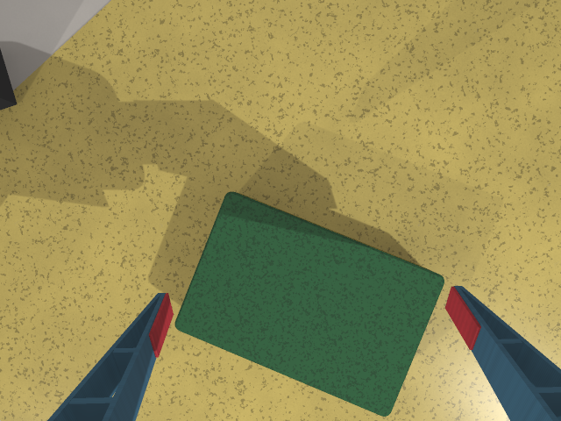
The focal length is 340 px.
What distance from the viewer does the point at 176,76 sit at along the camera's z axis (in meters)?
0.19

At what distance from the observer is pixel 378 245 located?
0.18m

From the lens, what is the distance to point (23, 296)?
0.19m

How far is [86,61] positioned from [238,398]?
0.21 meters

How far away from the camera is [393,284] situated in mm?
159

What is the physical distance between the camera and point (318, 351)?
0.16 m

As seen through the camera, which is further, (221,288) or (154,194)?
(154,194)

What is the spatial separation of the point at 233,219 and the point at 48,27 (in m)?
0.16

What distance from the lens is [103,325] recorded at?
190 mm

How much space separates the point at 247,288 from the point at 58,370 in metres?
0.13

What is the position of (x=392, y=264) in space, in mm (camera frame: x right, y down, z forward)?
(52, 25, 159)

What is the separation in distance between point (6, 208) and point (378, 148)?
0.21m

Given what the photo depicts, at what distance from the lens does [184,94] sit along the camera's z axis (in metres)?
0.19

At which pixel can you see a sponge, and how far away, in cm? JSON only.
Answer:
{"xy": [309, 303], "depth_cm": 16.1}

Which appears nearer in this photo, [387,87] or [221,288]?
[221,288]

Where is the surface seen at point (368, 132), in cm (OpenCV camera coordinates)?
(4.8, -4.2, 18.3)

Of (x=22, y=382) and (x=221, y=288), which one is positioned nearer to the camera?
(x=221, y=288)

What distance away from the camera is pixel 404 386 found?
183 mm
